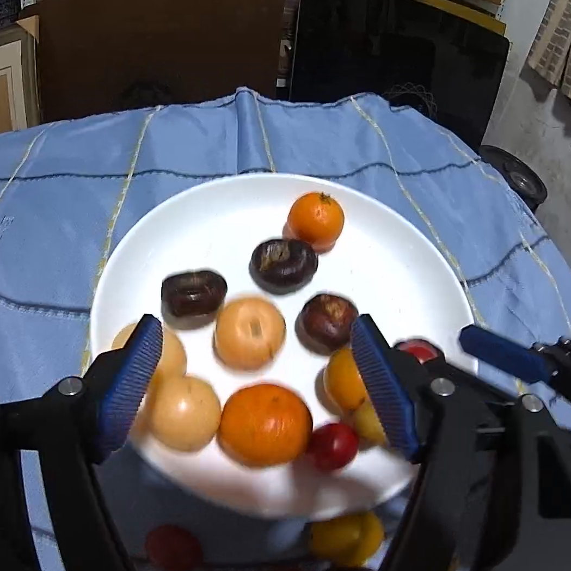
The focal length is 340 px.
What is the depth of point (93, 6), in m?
0.779
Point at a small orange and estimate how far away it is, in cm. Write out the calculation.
Pixel: (315, 220)
Opposite edges: (291, 208), (341, 232)
Apparent size = √((341 − 291)² + (232 − 208)²) = 55 px
True size ≈ 4.3 cm
Distance = focal length × true size / apparent size = 340 × 4.3 / 55 = 26.6 cm
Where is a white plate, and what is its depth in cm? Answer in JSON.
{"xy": [397, 259], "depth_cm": 25.9}
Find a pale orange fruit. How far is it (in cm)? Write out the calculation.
Pixel: (250, 333)
Opposite edges: (250, 295), (250, 371)
Apparent size = 371 − 295 = 76 px
True size ≈ 4.4 cm
Distance = focal length × true size / apparent size = 340 × 4.4 / 76 = 19.7 cm
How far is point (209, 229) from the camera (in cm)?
26.1
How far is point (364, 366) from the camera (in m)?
0.098
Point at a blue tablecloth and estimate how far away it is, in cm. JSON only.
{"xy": [16, 214], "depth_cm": 27.3}
